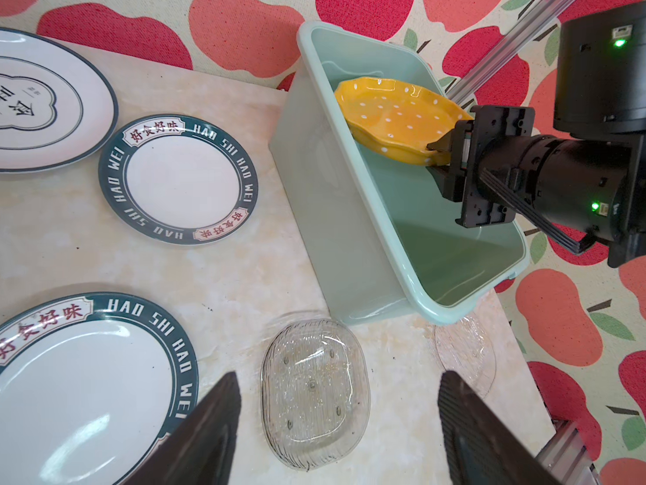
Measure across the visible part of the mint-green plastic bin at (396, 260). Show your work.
Real size ≈ 31.8 cm
Opposite edges: (299, 46), (453, 322)
Apparent size = √((453 - 299)² + (322 - 46)²) = 316 px
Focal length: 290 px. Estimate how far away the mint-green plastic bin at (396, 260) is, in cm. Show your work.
Depth = focal length · real size / apparent size = 290 · 31.8 / 316 = 29.2 cm
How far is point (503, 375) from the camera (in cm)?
56.0
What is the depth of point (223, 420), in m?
0.079
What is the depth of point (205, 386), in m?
0.314
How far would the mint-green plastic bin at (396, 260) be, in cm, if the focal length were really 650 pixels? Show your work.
Depth = focal length · real size / apparent size = 650 · 31.8 / 316 = 65.4 cm
